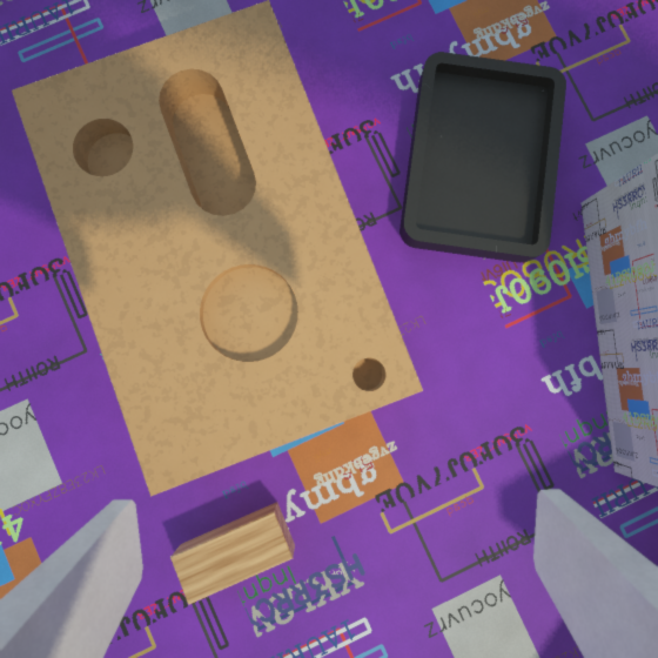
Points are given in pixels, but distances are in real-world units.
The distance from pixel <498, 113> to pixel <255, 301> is 17 centimetres.
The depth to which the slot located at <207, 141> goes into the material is 2 centimetres.
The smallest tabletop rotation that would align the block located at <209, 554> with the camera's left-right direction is 23°.
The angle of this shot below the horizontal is 85°.
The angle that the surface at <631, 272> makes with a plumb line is 0°.
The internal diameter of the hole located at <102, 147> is 3 centimetres.
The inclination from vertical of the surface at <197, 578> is 90°.
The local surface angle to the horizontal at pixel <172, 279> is 0°.
